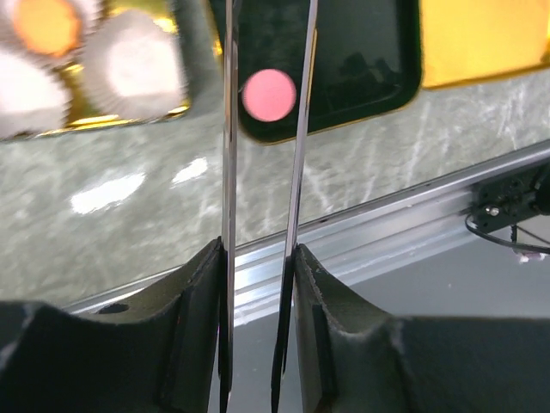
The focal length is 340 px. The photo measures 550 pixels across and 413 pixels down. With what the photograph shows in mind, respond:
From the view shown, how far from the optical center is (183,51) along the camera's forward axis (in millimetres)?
283

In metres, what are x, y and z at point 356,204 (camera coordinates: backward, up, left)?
(-0.372, 0.005, -0.091)

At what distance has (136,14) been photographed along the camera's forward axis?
9.79 inches

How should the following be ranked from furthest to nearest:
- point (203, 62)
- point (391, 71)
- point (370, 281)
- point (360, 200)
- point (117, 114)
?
1. point (370, 281)
2. point (360, 200)
3. point (391, 71)
4. point (203, 62)
5. point (117, 114)

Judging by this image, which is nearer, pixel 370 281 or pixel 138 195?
pixel 138 195

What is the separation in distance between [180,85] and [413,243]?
12.31 inches

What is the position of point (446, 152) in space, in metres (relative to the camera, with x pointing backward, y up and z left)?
(-0.370, 0.062, -0.191)

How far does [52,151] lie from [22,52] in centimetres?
8.2

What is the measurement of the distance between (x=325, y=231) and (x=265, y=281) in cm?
9.0

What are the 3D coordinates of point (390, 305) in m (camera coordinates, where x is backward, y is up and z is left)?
(-0.433, -0.126, -0.151)

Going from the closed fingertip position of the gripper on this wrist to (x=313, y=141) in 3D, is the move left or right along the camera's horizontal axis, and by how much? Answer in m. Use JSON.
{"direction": "right", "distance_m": 0.045}

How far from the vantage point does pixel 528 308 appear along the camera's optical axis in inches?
19.25

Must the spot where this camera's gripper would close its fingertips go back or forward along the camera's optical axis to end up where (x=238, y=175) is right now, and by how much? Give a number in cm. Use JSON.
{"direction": "forward", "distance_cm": 18.3}

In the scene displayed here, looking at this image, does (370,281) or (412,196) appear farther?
(370,281)

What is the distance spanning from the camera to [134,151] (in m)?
0.306

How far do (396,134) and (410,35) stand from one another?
93 mm

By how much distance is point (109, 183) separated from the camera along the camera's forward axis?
0.312m

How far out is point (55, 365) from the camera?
1.52 inches

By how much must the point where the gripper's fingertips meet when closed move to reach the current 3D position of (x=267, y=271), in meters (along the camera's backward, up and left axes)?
(-0.231, -0.053, 0.001)

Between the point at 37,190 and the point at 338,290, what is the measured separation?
315 mm

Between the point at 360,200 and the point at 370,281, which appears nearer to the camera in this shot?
the point at 360,200

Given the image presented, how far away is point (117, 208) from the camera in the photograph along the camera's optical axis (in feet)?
1.058

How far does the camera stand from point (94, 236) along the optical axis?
0.328 m

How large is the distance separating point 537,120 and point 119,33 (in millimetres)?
438

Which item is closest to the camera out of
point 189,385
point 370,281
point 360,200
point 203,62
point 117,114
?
point 189,385

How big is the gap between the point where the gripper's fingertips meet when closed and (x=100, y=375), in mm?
103

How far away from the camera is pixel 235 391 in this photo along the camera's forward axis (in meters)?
0.434
